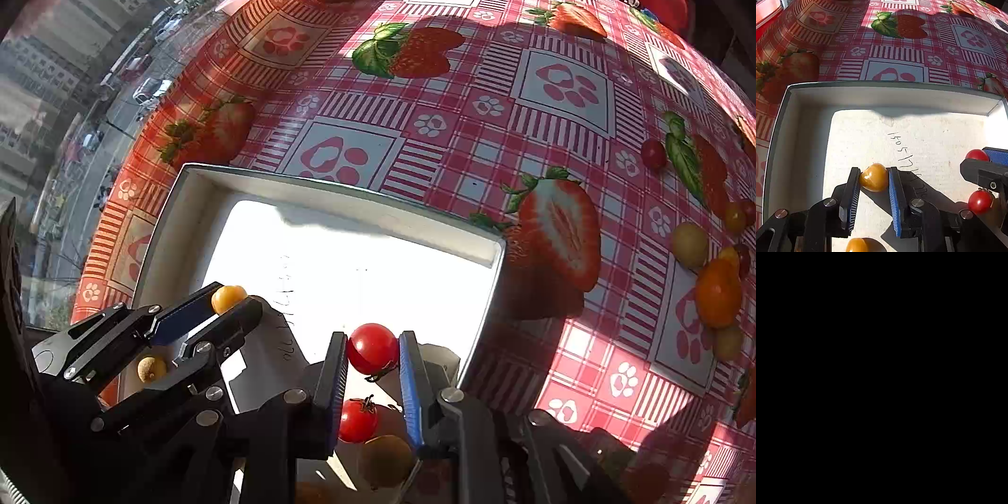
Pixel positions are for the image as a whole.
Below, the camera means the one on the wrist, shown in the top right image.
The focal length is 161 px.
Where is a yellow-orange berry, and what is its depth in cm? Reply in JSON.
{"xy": [873, 177], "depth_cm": 11.0}
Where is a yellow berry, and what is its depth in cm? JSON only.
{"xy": [856, 248], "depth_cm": 9.7}
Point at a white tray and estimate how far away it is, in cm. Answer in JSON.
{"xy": [781, 161], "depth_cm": 12.0}
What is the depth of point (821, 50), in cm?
18.9
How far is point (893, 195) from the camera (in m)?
0.090
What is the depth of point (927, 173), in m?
0.129
